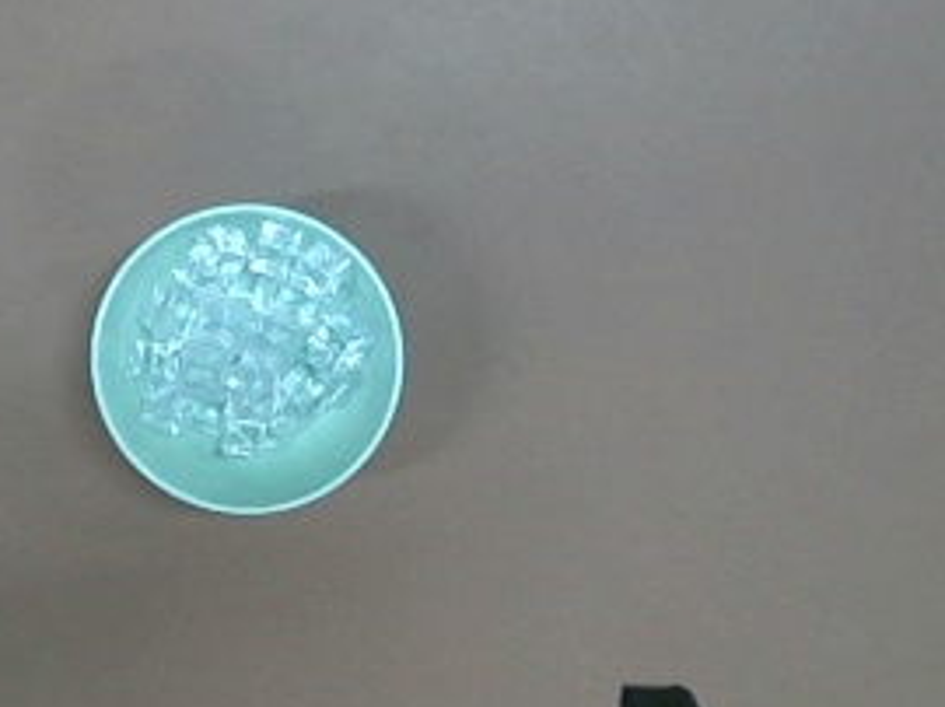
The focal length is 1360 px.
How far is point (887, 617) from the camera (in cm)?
63.8
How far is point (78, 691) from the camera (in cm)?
64.6
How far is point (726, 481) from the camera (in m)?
0.635
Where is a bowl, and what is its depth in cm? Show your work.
Location: (131, 397)
Opposite edges: (136, 248), (359, 471)
Size in the image = sqrt((359 - 136)**2 + (471 - 248)**2) = 315 px
True size ~ 13.7 cm
Depth = focal length * true size / size in the image = 1360 * 13.7 / 315 = 59.1 cm
